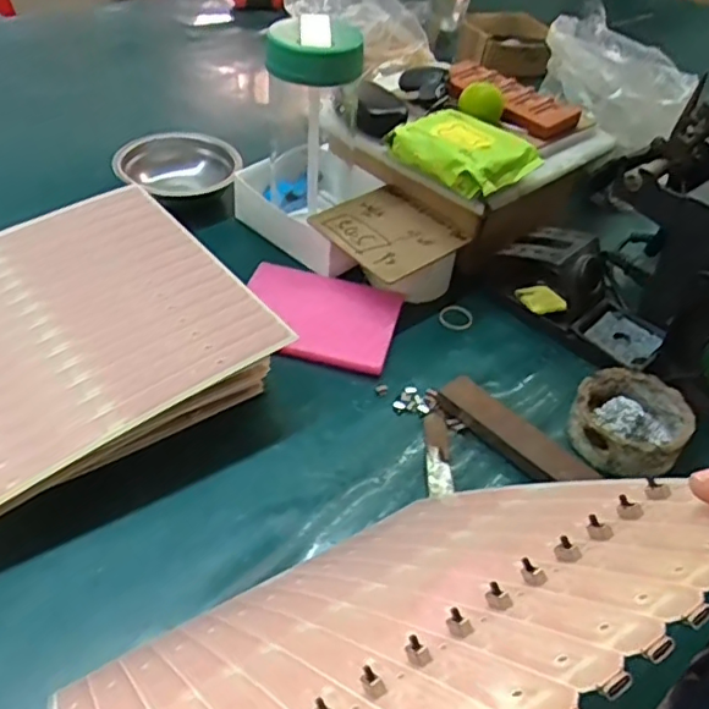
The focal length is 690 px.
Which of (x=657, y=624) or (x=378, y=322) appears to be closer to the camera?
(x=657, y=624)

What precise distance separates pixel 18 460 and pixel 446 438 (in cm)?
29.9

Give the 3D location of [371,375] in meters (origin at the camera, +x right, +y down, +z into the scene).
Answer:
(0.014, 0.018, 0.584)

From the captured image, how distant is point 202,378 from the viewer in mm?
474

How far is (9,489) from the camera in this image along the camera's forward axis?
41.3 cm

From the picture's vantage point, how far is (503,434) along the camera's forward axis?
525 mm

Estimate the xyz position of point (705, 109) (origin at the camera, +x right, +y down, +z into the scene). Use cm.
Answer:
(35.9, -25.0, 70.6)

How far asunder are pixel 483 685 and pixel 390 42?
3.022ft

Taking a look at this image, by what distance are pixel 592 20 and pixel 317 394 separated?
2.169 ft

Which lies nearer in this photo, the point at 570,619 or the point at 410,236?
the point at 570,619

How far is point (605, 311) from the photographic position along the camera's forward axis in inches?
25.37

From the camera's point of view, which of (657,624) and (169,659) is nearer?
(657,624)

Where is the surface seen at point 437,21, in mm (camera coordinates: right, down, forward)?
(133, -537, 1116)

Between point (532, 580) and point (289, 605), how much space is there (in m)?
0.140

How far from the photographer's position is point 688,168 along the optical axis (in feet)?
2.132

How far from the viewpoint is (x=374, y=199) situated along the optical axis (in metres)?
0.699

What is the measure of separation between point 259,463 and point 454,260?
299mm

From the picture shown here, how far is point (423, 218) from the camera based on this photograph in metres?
0.690

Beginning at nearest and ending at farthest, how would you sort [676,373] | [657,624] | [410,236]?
[657,624] < [676,373] < [410,236]

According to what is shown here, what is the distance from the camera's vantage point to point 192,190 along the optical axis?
801mm

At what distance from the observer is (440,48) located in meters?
1.134

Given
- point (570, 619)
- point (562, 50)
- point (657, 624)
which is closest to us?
point (657, 624)

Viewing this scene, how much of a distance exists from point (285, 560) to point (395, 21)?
77.5 cm
